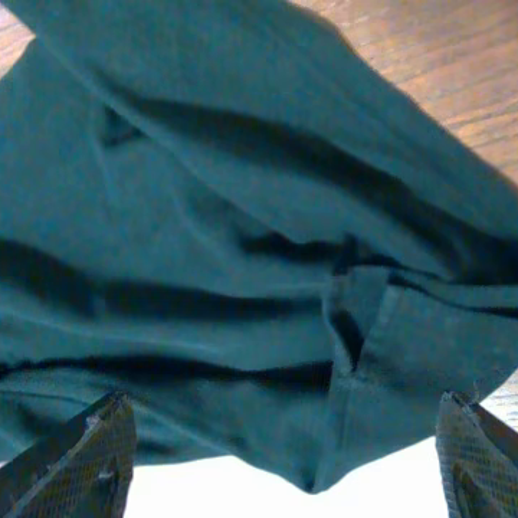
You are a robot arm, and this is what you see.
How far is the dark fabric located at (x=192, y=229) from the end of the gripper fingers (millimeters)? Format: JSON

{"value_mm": 179}

